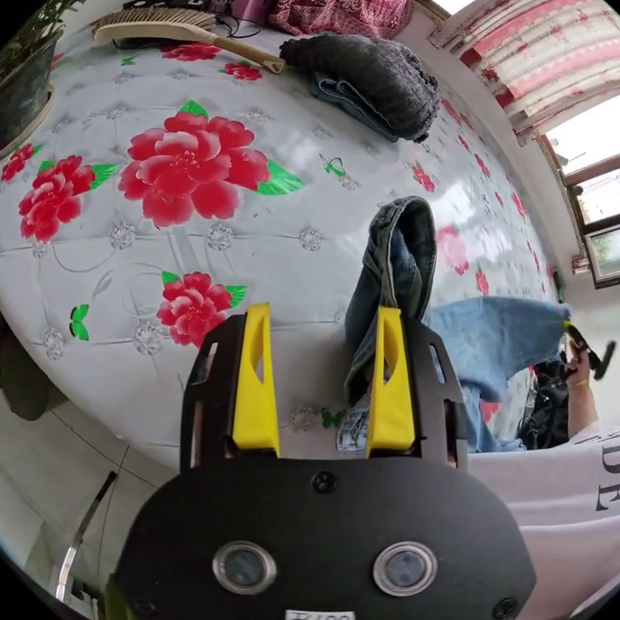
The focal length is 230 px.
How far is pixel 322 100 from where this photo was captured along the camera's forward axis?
326 millimetres

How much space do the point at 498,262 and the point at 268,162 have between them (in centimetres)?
68.8

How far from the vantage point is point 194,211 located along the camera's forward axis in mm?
216

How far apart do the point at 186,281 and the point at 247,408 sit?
0.586 feet

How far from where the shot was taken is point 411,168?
1.330ft

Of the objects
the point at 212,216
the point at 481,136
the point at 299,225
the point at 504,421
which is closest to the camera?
the point at 212,216

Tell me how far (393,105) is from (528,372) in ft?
3.079

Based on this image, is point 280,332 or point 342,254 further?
point 342,254

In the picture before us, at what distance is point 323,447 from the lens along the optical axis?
0.233 meters

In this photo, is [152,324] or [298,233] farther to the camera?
[298,233]

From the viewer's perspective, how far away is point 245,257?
0.769ft

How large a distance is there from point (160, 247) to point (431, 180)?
552 millimetres

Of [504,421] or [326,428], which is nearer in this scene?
[326,428]

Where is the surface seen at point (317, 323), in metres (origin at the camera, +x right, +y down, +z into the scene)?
(0.008, 0.015, 0.259)

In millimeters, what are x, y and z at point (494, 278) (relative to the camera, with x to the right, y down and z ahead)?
(516, -88, 504)

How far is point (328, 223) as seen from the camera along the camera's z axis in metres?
0.286

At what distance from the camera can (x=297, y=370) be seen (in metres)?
0.239

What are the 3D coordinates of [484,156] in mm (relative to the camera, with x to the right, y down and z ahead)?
(835, -751, 748)

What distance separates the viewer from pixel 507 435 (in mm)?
449

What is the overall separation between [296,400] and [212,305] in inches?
5.08

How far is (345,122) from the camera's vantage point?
1.117ft

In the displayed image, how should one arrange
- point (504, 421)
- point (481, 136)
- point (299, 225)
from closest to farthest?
point (299, 225) < point (504, 421) < point (481, 136)

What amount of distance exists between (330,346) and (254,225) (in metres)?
0.162
